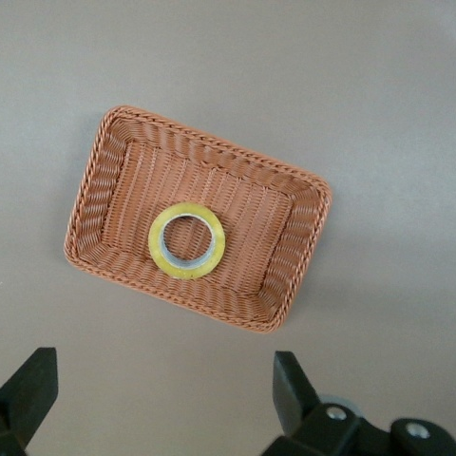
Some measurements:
the wicker basket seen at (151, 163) relative to gripper	left 1.9 in, up 5.2 in and forward 16.7 in
